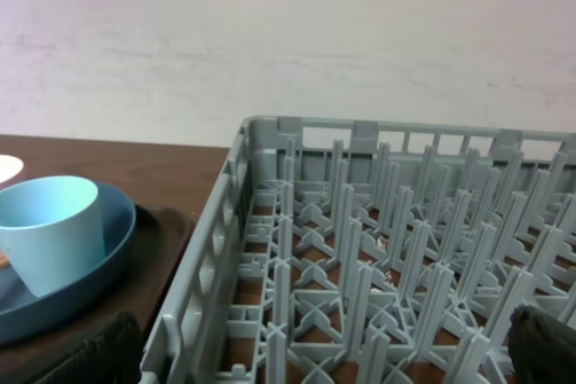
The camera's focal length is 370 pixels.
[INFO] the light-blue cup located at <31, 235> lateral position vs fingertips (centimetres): left 20.1
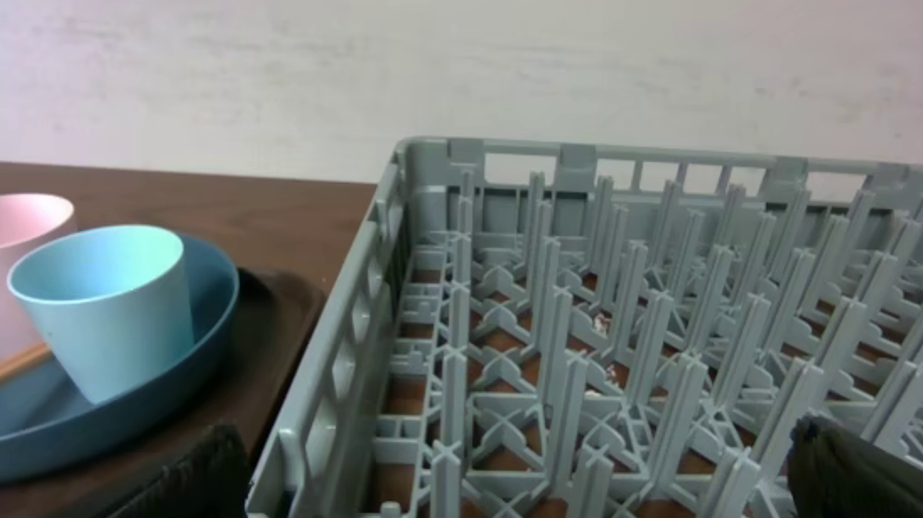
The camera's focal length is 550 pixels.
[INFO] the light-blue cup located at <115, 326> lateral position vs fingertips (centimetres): left 19.4
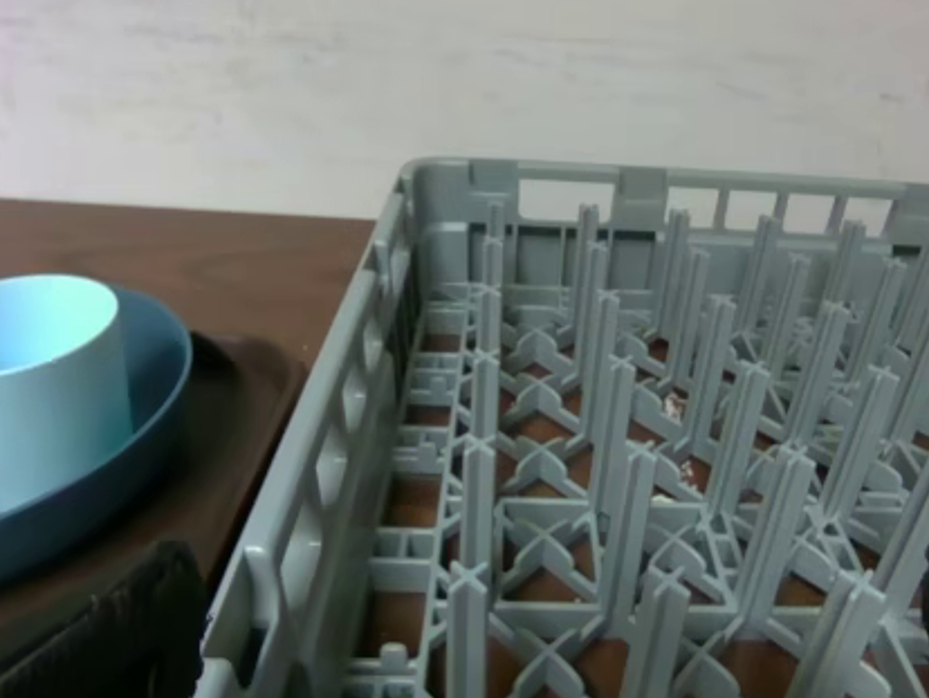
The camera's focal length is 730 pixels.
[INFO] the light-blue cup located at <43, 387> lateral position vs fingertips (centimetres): left 18.7
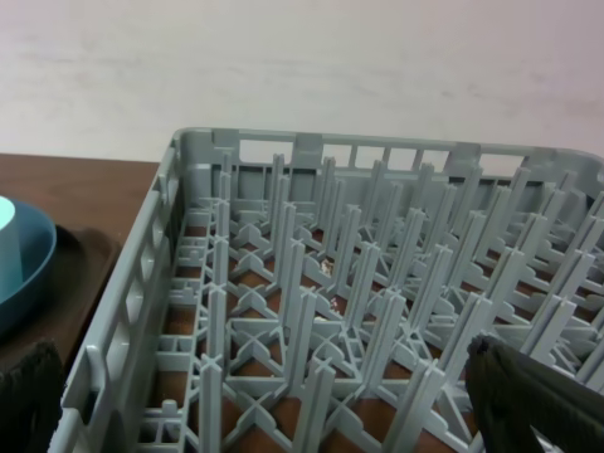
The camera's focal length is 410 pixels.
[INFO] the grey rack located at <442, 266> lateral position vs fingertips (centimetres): right 11.5
